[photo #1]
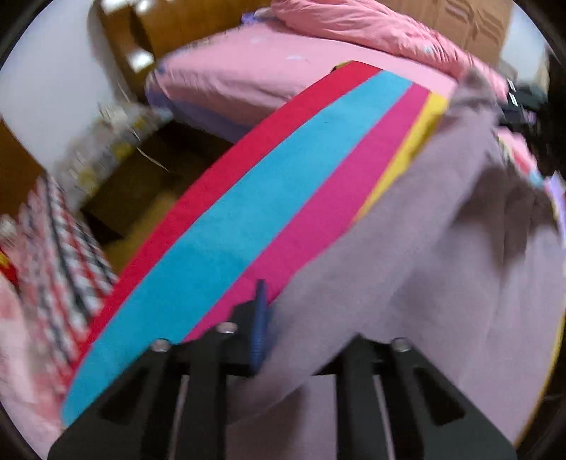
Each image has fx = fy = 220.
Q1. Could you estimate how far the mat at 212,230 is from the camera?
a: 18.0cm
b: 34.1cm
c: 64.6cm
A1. a

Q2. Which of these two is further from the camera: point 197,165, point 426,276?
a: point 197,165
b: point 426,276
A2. a

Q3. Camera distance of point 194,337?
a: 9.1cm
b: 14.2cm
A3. b

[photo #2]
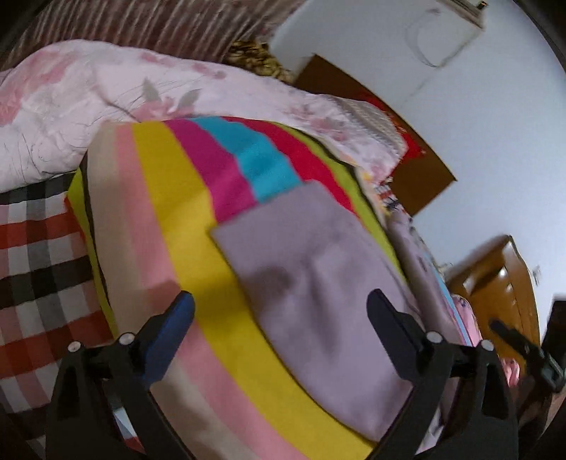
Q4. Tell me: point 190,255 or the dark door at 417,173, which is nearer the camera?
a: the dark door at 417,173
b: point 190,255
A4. b

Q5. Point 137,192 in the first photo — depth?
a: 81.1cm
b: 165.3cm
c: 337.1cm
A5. a

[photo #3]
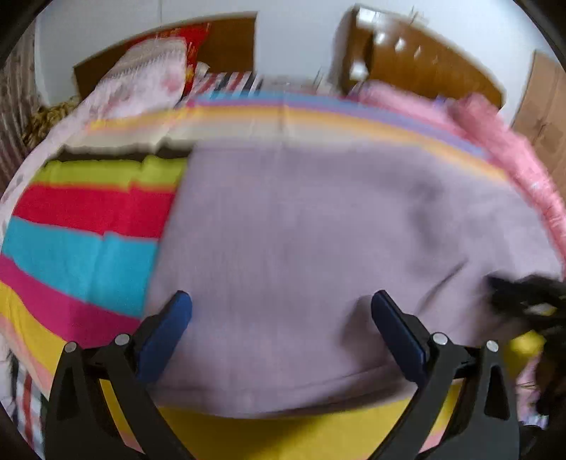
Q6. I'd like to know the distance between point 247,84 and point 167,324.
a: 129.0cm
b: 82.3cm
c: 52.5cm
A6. a

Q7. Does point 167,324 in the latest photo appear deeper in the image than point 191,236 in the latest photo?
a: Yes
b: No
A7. b

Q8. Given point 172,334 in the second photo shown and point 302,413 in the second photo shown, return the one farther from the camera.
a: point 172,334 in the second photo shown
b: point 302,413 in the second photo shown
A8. b

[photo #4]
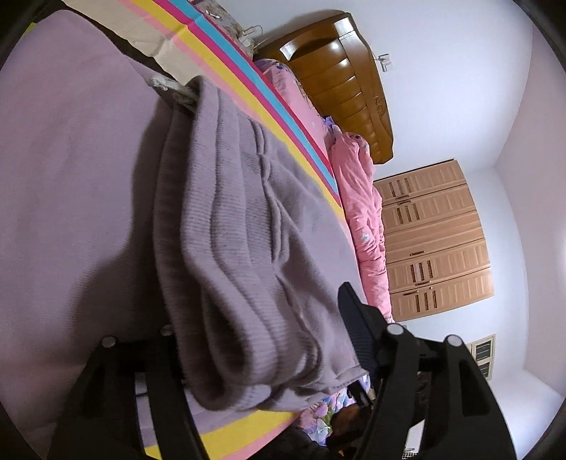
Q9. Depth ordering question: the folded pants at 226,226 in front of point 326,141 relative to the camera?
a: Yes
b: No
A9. a

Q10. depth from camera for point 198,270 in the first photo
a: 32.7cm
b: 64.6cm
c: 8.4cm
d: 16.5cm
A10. d

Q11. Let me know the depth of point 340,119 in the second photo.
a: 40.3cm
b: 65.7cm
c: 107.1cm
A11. c

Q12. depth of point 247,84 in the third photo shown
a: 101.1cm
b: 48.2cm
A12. a

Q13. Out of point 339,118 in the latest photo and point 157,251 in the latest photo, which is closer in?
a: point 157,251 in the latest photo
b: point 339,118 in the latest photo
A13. a

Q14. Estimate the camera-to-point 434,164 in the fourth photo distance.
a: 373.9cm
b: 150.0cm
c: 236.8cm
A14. c

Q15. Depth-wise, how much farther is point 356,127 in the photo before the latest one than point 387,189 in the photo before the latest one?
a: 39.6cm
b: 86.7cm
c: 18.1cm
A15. c

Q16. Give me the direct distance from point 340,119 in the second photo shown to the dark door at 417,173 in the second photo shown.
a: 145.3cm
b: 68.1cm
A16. b

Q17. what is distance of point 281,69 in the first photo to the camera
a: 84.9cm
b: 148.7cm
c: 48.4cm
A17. c

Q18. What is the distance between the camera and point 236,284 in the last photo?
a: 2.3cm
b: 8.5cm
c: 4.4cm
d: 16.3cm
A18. b

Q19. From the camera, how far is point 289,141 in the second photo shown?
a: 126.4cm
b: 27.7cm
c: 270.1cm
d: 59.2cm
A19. b

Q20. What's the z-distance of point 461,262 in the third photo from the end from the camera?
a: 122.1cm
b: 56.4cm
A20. a

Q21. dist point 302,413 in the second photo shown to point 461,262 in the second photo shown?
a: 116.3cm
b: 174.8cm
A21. b

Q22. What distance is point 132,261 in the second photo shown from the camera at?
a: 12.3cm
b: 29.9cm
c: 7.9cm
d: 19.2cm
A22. a

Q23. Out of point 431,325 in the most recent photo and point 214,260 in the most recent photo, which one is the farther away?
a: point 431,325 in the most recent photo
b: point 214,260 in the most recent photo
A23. a

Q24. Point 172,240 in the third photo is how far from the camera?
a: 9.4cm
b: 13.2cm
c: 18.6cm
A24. b

